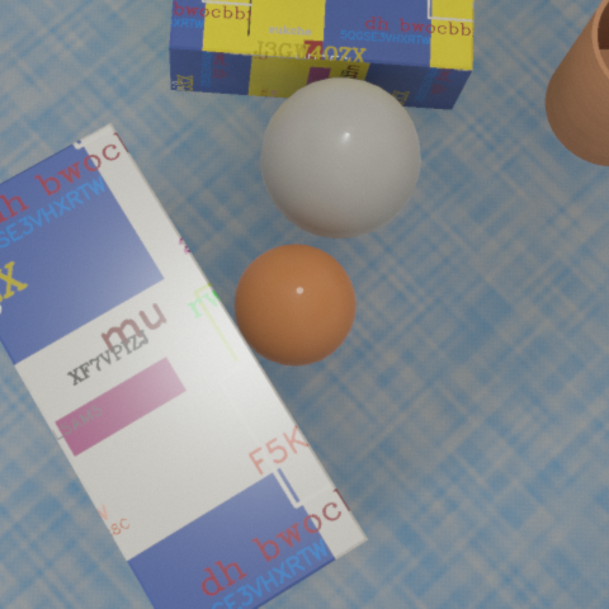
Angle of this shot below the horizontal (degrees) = 76
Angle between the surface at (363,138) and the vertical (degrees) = 80
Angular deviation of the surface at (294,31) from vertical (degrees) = 90
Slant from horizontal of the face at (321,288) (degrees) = 22
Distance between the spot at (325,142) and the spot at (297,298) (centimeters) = 5.3
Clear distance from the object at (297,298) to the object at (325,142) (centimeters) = 0.5
